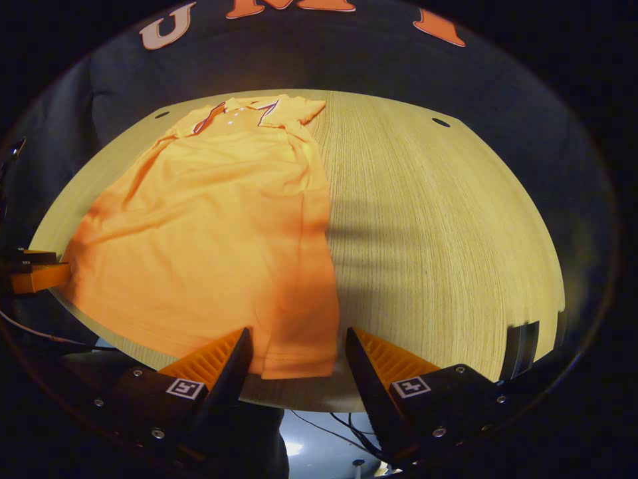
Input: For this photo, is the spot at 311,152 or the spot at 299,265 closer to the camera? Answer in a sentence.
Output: That's the spot at 299,265.
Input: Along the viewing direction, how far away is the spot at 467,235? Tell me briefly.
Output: Roughly 7.8 inches from the viewpoint.
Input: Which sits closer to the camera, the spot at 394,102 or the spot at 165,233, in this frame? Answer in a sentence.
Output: It's the spot at 165,233.
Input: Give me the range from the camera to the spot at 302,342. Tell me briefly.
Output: 5.1 inches.
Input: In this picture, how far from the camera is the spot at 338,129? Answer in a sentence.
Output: It's roughly 12.4 inches from the lens.
